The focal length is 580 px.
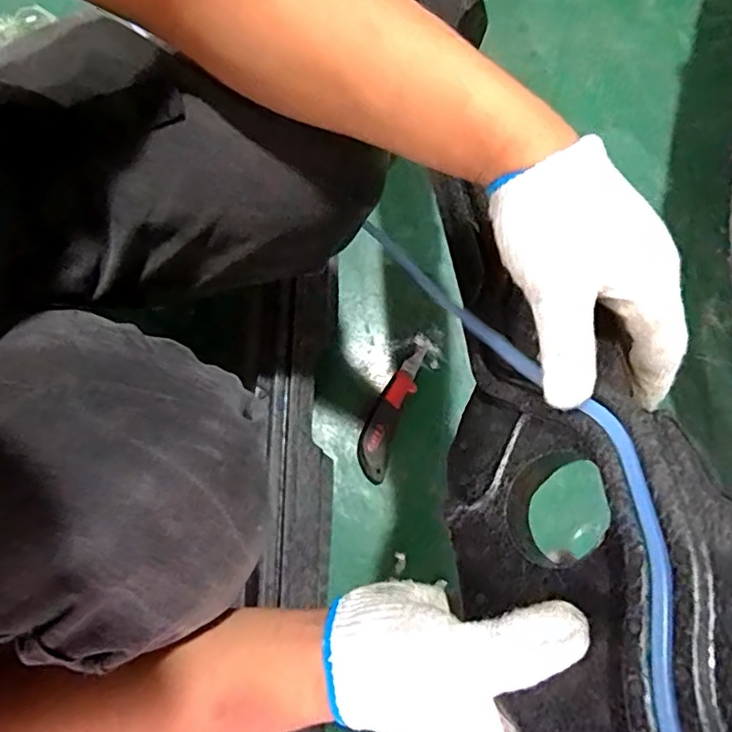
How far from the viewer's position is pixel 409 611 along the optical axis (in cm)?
30.4

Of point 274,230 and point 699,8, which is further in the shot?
point 699,8

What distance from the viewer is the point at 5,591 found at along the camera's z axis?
10.38 inches

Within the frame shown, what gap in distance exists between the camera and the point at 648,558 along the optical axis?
0.26m

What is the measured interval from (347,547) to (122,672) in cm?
36.6

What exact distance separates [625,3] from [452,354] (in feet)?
2.11

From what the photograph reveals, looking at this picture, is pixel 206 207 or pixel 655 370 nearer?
pixel 655 370

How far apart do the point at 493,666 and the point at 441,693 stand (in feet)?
0.12

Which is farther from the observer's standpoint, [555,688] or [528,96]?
[528,96]

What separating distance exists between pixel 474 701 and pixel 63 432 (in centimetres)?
23.7

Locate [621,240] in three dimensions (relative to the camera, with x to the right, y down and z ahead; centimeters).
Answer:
(13.5, -6.6, 30.8)

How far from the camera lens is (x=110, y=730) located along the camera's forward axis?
0.31 meters

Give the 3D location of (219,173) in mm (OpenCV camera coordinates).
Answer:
(-99, -131, 393)

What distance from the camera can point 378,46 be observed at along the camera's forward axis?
31.0cm

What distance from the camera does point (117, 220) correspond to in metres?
0.41

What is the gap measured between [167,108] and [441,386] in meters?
0.45

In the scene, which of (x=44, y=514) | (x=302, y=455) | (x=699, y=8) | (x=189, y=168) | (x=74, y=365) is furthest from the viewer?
(x=699, y=8)

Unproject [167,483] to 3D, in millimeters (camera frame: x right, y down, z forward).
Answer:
(-89, 53, 259)

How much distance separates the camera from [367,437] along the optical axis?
2.243 ft

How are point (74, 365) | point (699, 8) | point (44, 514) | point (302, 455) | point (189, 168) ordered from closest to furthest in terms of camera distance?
point (44, 514), point (74, 365), point (189, 168), point (302, 455), point (699, 8)

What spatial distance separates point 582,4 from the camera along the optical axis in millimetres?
876

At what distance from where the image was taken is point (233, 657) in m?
0.32

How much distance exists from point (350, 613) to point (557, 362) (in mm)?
177
